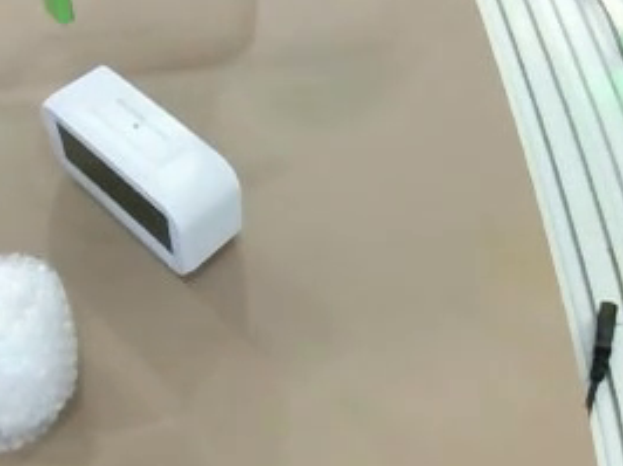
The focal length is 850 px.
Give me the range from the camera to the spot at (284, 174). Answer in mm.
563 millimeters.

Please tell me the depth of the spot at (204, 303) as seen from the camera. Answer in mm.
509 millimeters.

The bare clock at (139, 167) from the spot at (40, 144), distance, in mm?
139 millimeters.

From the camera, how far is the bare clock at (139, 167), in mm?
473 millimeters.

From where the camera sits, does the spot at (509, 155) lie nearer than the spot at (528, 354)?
No.

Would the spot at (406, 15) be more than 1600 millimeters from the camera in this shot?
No.

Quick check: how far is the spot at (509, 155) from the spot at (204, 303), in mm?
234 millimeters.

